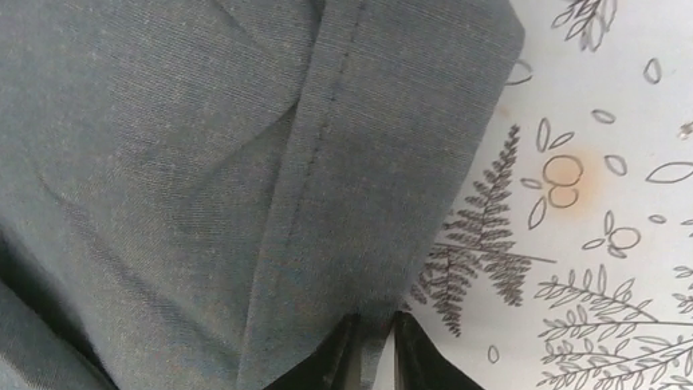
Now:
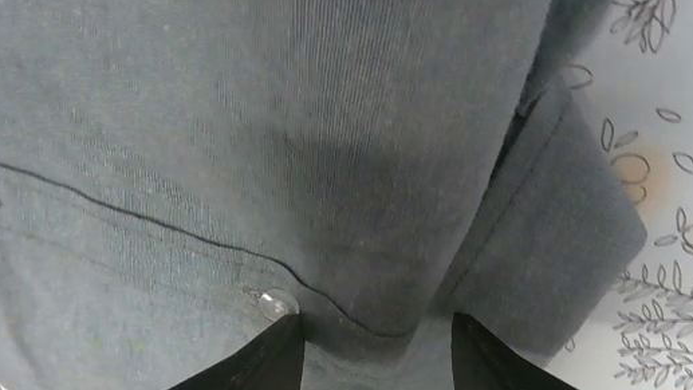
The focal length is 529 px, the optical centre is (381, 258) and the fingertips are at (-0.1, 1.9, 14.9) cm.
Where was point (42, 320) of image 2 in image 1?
out of view
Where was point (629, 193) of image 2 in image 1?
[561, 196]
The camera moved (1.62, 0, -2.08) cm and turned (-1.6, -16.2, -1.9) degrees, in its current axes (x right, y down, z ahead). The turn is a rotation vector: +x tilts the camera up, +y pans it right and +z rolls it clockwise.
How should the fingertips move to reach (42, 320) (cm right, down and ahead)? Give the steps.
Same point in image 1: out of view, so can't triangulate
Estimated depth ≈ 18.6 cm
Right of the camera ≈ -12.1 cm
Down from the camera ≈ 2.2 cm
Offset = (right, down, depth) - fingertips = (-12.1, 2.2, 18.6) - (-0.1, 1.9, 14.9) = (-12.0, 0.3, 3.7) cm
Between the fingers? no
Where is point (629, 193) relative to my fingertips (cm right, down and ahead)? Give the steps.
Same point in image 1: (561, 196)
Lens distortion: small
Without the rotation = (561, 196) rotated by (1.6, 16.2, 1.9) degrees = (755, 180)
Parallax in x = 755 - 629 = 126 px
Pixels from centre = 755 - 381 = 374 px
Depth = (focal length · move right - pixels from centre · move ahead) / parallax = (529 · 1.62 - 374 · (-2.08)) / 126 = (856.98 - (-777.92)) / 126 = 1634.9 / 126 = 13.0 cm
Right of the camera = (x - centre x) · depth / focal length = (629 - 381) · 13.0 / 529 = 6.1 cm
Down from the camera = (y - centre y) · depth / focal length = (193 - 258) · 13.0 / 529 = -1.6 cm
Offset = (right, down, depth) - fingertips = (6.1, -1.6, 13.0) - (-0.1, 1.9, 14.9) = (6.2, -3.5, -1.9) cm
Between the fingers? no
